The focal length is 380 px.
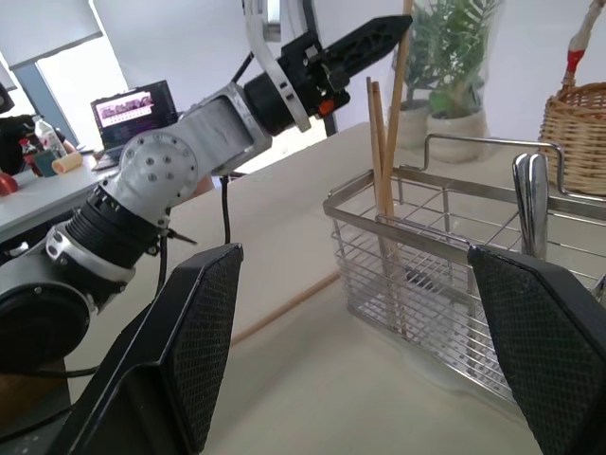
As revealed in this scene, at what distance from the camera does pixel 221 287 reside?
8.2 cm

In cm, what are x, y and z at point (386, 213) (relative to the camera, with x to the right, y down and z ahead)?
(8.1, -1.3, 34.3)

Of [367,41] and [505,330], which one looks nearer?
[505,330]

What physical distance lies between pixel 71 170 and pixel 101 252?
4.472 feet

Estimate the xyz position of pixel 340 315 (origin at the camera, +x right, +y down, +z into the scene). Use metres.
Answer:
(0.043, 0.091, 0.388)

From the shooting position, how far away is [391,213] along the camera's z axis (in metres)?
0.348

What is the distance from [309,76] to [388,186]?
0.399 ft

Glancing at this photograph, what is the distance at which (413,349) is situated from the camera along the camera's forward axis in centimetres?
32.0

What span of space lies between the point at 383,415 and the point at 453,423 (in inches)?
1.98

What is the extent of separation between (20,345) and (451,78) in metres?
0.647

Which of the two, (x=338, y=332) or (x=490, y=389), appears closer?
(x=490, y=389)

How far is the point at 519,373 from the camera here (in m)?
0.077

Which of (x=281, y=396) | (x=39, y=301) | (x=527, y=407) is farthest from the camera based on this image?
(x=281, y=396)

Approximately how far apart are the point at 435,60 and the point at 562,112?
22.3 centimetres

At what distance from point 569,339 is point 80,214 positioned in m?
0.289

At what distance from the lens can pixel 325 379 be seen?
327 millimetres

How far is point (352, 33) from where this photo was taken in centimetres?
27.4

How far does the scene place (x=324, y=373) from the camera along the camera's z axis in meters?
0.333

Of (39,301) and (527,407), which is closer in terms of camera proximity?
(527,407)

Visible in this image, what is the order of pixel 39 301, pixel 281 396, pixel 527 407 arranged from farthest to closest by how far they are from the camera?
pixel 281 396
pixel 39 301
pixel 527 407

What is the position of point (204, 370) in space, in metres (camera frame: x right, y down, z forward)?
(-0.018, 0.027, 0.070)

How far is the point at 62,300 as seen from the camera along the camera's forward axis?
0.240m

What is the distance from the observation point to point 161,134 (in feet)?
0.869
